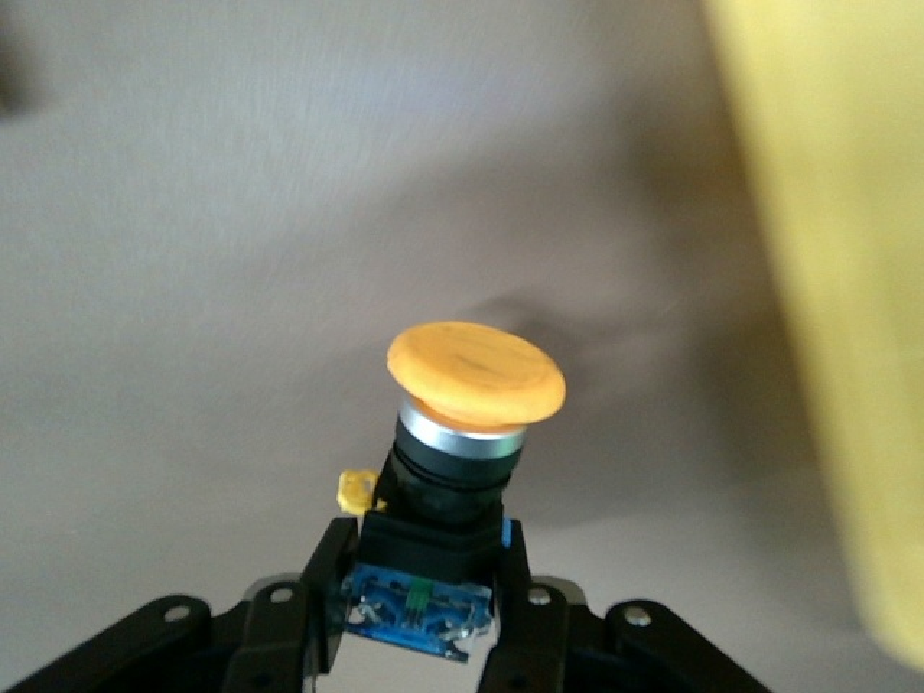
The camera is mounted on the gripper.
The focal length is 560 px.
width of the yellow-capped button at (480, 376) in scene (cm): 3.8
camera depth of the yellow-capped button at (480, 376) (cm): 12.1
